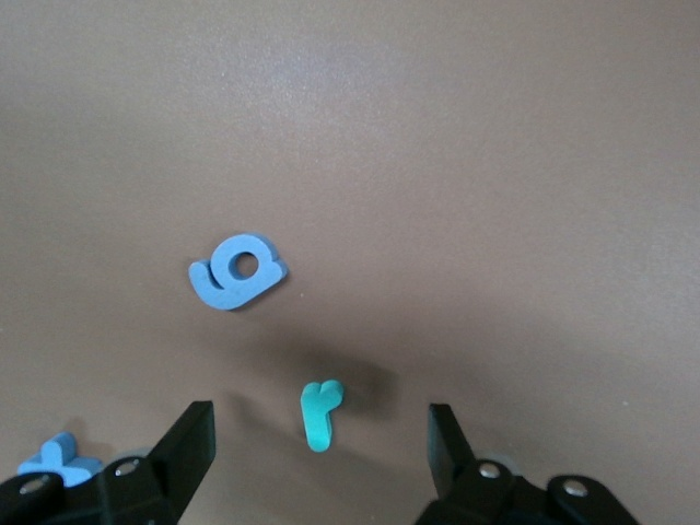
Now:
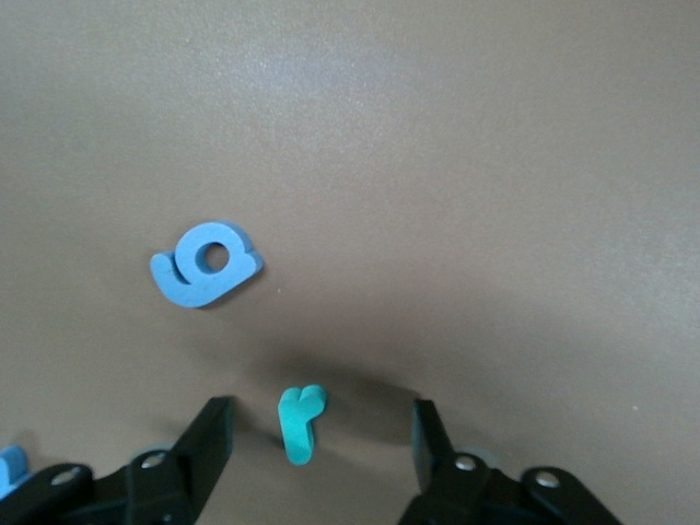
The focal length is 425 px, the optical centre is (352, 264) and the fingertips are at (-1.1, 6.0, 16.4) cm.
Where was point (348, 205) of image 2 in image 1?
[363, 218]
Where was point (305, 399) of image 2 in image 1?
[324, 393]
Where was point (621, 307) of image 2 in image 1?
[611, 311]
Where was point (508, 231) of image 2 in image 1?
[507, 242]
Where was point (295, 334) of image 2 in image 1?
[316, 333]
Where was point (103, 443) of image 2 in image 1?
[143, 431]
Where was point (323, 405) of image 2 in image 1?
[341, 398]
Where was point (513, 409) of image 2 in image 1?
[513, 404]
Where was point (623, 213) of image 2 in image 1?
[612, 226]
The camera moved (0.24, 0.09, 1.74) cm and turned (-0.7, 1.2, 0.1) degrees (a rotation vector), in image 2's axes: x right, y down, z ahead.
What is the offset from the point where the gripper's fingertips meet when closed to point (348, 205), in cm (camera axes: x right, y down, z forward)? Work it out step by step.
Same point in image 1: (363, 218)
Lens distortion: small
Corrected for the turn = (363, 218) rotated by (0.7, -1.2, -0.1) degrees = (354, 213)
Parallax in y = 213 - 205 = 8 px, too small to triangulate
Depth by eye ≈ 14.5 cm
Right of the camera = (x - centre x) * depth / focal length = (348 - 352) * 14.5 / 425 = -0.1 cm
Down from the camera = (y - centre y) * depth / focal length = (205 - 264) * 14.5 / 425 = -2.0 cm
From the fingertips = (right, down, depth) - fingertips = (-0.1, -2.0, 14.5) - (-1.1, 6.0, 16.4) = (1.0, -8.0, -1.9) cm
Would closing now pinch that exact spot? no
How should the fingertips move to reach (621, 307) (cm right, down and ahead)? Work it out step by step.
Same point in image 1: (611, 311)
Lens distortion: small
Corrected for the turn = (611, 311) rotated by (0.7, -1.2, -0.1) degrees = (599, 305)
Parallax in x = 599 - 621 = -22 px
Pixels from centre = 599 - 352 = 247 px
Depth = (focal length * move right - pixels from centre * move ahead) / parallax = (425 * 0.24 - 247 * 1.74) / (-22) = (102 - 429.78) / (-22) = -327.78 / (-22) = 14.9 cm
Right of the camera = (x - centre x) * depth / focal length = (621 - 352) * 14.9 / 425 = 9.4 cm
Down from the camera = (y - centre y) * depth / focal length = (307 - 264) * 14.9 / 425 = 1.5 cm
From the fingertips = (right, down, depth) - fingertips = (9.4, 1.5, 14.9) - (-1.1, 6.0, 16.4) = (10.5, -4.5, -1.5) cm
Would closing now pinch that exact spot? no
